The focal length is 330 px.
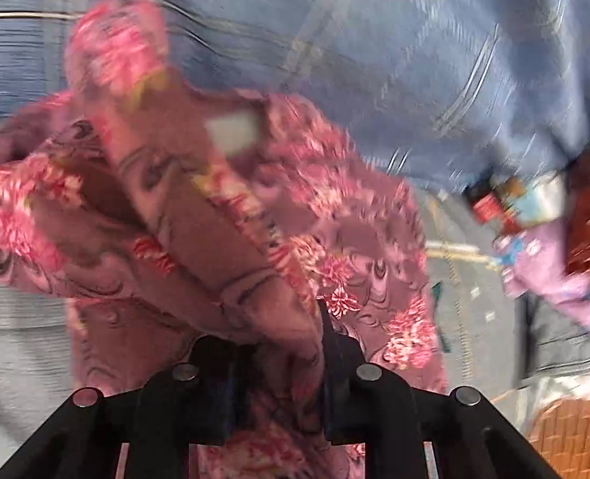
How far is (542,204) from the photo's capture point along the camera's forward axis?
452 mm

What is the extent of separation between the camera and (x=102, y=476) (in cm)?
5.0

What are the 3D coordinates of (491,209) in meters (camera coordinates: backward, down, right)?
(-0.427, -0.041, 0.293)

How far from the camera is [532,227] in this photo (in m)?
0.441

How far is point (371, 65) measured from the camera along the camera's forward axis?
7.71 inches

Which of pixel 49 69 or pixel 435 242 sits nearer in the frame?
pixel 49 69

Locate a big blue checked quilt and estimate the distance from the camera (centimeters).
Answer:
(399, 7), 15.7 centimeters

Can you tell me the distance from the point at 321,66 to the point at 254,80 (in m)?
0.044

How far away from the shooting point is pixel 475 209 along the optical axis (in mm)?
432

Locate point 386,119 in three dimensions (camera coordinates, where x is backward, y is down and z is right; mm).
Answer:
(-251, -98, 76)

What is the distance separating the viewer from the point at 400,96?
23.0cm

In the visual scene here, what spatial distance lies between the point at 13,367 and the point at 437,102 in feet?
1.154

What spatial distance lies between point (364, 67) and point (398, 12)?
0.047m

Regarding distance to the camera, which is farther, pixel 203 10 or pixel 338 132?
pixel 338 132

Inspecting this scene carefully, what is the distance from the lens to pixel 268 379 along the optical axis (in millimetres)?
93

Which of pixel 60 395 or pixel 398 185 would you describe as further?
pixel 398 185

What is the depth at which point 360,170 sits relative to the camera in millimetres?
256

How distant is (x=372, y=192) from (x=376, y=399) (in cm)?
21.6

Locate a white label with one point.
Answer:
[233, 130]
